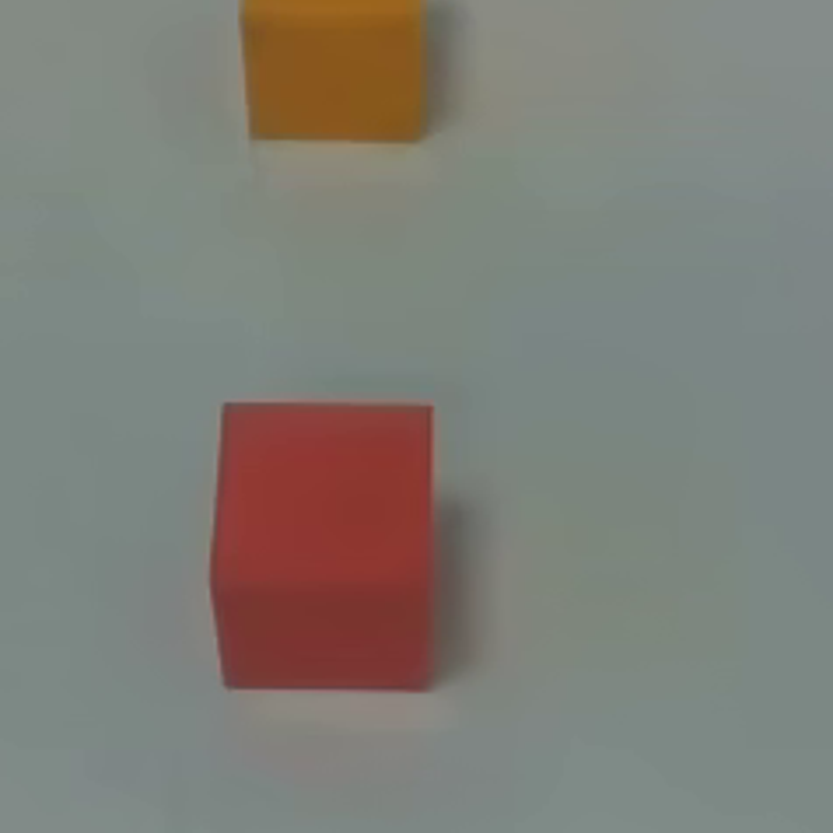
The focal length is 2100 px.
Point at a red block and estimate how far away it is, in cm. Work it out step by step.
Pixel: (320, 565)
Edges: (321, 407), (321, 687)
Size in the image = 687 - 407 = 280 px
Real size ~ 5.5 cm
Depth = focal length * real size / size in the image = 2100 * 5.5 / 280 = 41.2 cm
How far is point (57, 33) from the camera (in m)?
0.53
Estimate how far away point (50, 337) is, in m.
0.47
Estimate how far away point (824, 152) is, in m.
0.50
